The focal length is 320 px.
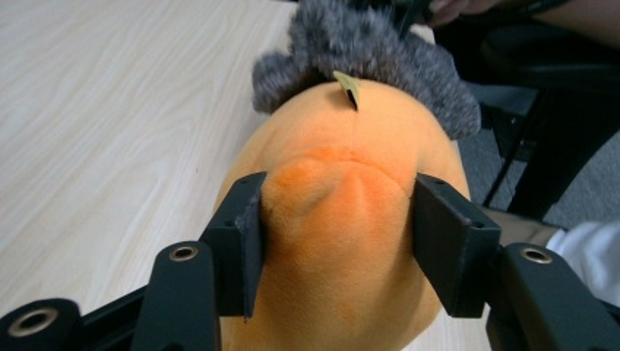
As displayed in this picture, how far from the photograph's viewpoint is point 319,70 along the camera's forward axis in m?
0.148

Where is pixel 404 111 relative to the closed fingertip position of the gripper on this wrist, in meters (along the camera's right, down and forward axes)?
(0.024, -0.030, 0.001)

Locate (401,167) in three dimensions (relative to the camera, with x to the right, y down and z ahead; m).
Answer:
(0.027, -0.002, 0.093)

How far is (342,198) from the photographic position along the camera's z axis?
0.086 m

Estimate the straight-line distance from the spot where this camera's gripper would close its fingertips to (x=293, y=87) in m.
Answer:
0.077

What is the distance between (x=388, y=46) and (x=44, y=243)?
0.226 metres

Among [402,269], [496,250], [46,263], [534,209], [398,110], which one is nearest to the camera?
[496,250]

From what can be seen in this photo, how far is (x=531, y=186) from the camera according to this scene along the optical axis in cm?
47.5

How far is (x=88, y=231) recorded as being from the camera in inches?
7.78

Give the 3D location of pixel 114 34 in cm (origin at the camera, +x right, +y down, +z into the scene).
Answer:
(-21.9, -15.8, 35.3)

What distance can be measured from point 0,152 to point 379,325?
290mm

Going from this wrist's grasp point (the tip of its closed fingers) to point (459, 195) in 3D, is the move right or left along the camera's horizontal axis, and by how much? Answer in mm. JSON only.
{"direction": "right", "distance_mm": 30}

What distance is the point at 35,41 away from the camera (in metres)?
0.330

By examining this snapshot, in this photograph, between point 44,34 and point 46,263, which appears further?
point 44,34

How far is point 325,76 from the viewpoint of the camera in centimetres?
15.0

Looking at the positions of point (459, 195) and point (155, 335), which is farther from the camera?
point (459, 195)

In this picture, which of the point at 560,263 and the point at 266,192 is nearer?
the point at 560,263

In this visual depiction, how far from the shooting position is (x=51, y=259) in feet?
0.604

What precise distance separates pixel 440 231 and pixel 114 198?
214mm

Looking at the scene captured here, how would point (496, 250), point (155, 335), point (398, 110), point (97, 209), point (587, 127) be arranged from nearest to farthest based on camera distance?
point (155, 335) < point (496, 250) < point (398, 110) < point (97, 209) < point (587, 127)

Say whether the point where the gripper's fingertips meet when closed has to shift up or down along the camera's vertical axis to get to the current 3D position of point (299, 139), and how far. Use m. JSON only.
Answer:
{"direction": "up", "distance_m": 0.018}

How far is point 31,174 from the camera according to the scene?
22.1 cm

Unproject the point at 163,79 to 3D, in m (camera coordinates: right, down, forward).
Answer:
(-0.142, -0.093, 0.305)

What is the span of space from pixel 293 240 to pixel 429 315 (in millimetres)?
53

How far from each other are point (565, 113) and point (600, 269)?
0.204m

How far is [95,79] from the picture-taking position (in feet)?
0.974

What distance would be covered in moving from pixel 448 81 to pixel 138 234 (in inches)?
8.69
